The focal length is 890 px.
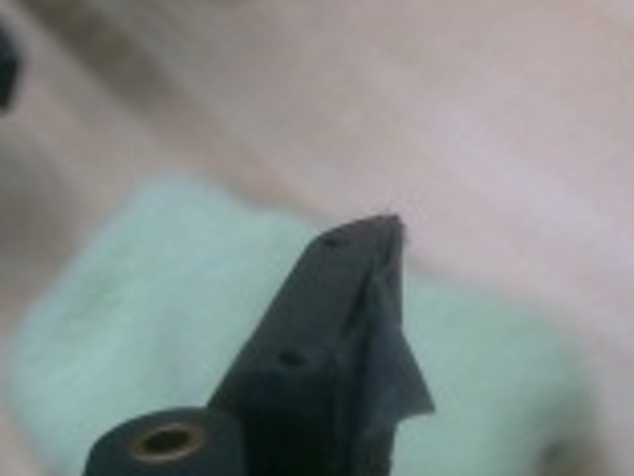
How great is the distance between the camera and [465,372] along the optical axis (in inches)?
5.32

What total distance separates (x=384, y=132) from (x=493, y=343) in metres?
0.078

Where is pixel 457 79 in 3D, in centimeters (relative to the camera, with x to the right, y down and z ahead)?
(3.3, -3.7, 20.4)

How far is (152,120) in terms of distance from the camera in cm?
23.6

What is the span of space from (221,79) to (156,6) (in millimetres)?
41

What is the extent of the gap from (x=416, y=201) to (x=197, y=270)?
4.9cm

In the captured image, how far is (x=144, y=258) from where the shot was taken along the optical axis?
17.9cm

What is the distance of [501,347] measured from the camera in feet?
0.452

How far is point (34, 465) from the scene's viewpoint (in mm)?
196

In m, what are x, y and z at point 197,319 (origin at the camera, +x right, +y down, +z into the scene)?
(-0.020, 0.014, 0.162)

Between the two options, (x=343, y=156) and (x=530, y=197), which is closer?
(x=530, y=197)

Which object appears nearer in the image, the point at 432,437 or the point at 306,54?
the point at 432,437

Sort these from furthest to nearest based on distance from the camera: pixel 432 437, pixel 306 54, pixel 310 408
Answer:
1. pixel 306 54
2. pixel 432 437
3. pixel 310 408

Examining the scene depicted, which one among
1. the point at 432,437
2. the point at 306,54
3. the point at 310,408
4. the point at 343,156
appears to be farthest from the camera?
the point at 306,54

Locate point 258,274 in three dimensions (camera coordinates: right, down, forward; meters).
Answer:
(-0.010, 0.006, 0.163)

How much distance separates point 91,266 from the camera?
7.25 inches

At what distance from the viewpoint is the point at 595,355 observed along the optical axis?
157mm

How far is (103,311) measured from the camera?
17.7 centimetres

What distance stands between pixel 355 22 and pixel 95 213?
7.8 cm

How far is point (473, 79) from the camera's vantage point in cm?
20.2

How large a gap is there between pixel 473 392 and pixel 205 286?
0.189 feet

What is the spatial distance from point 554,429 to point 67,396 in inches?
3.48
